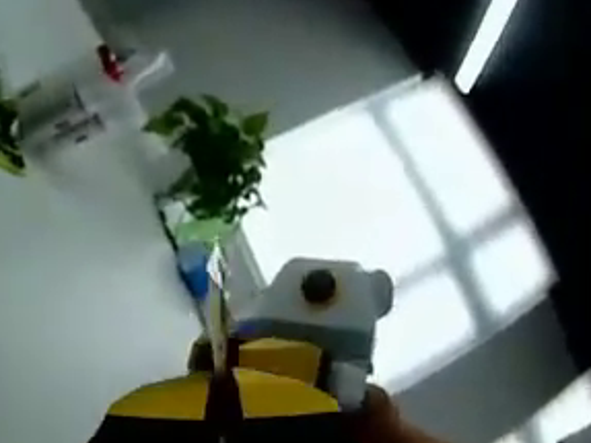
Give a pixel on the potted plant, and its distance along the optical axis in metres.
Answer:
[213,157], 1.158 metres

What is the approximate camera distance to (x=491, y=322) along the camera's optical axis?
256.6cm

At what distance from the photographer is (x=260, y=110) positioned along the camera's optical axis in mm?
2806

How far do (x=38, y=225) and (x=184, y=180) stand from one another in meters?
0.757

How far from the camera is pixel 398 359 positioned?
8.168 ft

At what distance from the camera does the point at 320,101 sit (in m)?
2.855

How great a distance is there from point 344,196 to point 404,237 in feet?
1.505

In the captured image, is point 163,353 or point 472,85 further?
point 472,85

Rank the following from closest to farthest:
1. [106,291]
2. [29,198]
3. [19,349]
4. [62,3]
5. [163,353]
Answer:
[19,349] → [29,198] → [106,291] → [163,353] → [62,3]

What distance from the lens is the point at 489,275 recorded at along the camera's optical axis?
2.646 meters

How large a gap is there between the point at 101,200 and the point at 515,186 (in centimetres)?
288.9

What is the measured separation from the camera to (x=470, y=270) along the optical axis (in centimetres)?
265.1

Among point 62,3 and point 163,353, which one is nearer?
point 163,353

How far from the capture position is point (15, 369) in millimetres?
244

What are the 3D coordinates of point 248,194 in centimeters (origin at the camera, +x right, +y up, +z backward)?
(-13.5, 7.7, -124.5)

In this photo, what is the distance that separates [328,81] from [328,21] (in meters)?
0.537

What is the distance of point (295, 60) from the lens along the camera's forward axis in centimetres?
291.6

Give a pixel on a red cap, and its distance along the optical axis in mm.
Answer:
(112, 64), 406 mm

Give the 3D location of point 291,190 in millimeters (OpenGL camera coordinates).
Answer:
(-25, 190, -2700)
